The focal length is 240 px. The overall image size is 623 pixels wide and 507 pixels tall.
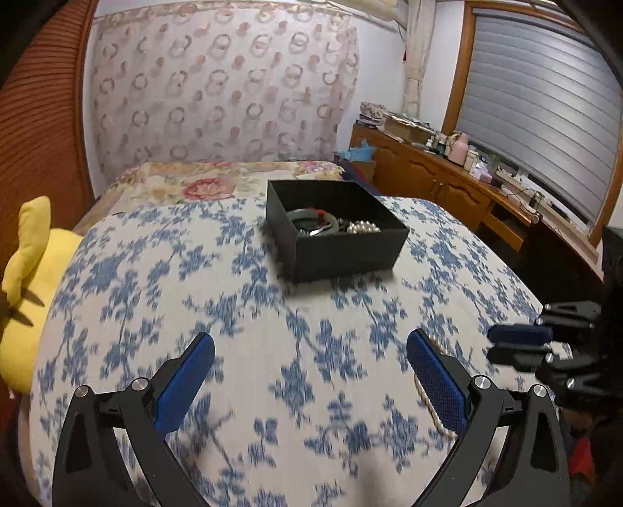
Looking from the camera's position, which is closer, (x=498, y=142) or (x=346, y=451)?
(x=346, y=451)

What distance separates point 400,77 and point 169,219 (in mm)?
2525

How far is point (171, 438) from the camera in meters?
0.106

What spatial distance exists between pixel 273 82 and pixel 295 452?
2181 mm

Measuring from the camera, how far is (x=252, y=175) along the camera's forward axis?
46.08 inches

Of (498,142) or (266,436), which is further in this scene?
(498,142)

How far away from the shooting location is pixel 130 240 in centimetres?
24.5

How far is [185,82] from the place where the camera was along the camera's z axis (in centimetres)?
125.9

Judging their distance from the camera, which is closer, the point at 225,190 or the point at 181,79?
the point at 225,190

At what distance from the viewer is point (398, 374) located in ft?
0.570

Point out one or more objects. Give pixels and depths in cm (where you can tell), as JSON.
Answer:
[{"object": "flowered bed", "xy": [218, 179], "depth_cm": 108.8}, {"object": "wooden sideboard", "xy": [448, 183], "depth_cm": 128.8}, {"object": "yellow plush toy", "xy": [27, 289]}, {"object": "blue-flowered cloth", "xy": [273, 351], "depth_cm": 17.6}, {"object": "black open box", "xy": [335, 230]}, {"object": "green bangle", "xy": [312, 215]}]

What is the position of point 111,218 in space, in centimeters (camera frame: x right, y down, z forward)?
(-31.2, -7.4, 27.4)

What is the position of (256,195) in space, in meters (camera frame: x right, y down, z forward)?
(-0.240, -0.305, 1.002)

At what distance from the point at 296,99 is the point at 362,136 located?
0.696m

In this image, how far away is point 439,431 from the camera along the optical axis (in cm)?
13.4

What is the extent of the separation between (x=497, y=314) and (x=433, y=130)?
1946 millimetres

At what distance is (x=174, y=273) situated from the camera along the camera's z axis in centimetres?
21.9

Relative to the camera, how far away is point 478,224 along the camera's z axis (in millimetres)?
1137
